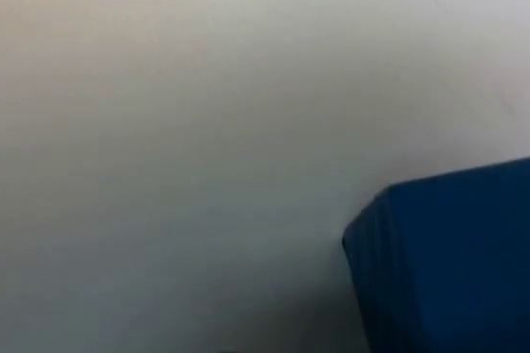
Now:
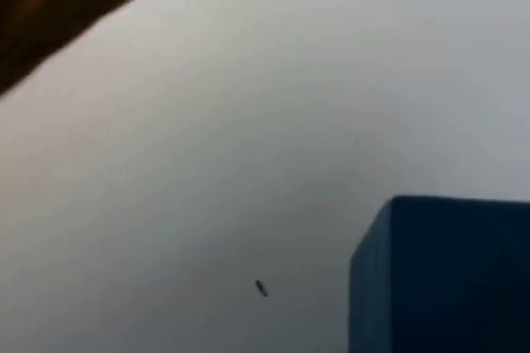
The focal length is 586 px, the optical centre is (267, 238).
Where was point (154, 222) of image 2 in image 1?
[235, 126]
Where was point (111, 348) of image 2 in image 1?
[139, 261]
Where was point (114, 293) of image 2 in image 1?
[162, 196]
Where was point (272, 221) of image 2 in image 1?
[378, 168]
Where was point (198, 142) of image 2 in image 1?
[315, 47]
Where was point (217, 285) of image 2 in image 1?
[289, 224]
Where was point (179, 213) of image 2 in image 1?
[267, 125]
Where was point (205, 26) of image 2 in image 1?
out of view
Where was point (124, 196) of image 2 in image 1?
[208, 84]
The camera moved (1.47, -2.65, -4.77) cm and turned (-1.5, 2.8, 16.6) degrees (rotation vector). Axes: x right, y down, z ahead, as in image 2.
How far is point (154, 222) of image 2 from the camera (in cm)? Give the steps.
Same point in image 1: (235, 126)
Lens distortion: small
Corrected for the turn = (235, 126) rotated by (1.5, -2.8, -16.6) degrees = (173, 128)
Parallax in y = 128 - 222 = -94 px
Pixels from centre = 128 - 238 = -110 px
Depth = (focal length × move down - pixels from centre × move ahead) / parallax = (586 × (-2.65) - (-110) × (-4.77)) / (-94) = (-1552.9 - 524.7) / (-94) = -2077.6 / (-94) = 22.1 cm
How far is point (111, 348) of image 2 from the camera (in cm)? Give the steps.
Same point in image 1: (139, 261)
Lens distortion: small
Corrected for the turn = (139, 261) rotated by (1.5, -2.8, -16.6) degrees = (119, 286)
Parallax in y = 286 - 348 = -62 px
Pixels from centre = 286 - 238 = 48 px
Depth = (focal length × move down - pixels from centre × move ahead) / parallax = (586 × (-2.65) - 48 × (-4.77)) / (-62) = (-1552.9 - (-228.96)) / (-62) = -1323.94 / (-62) = 21.4 cm
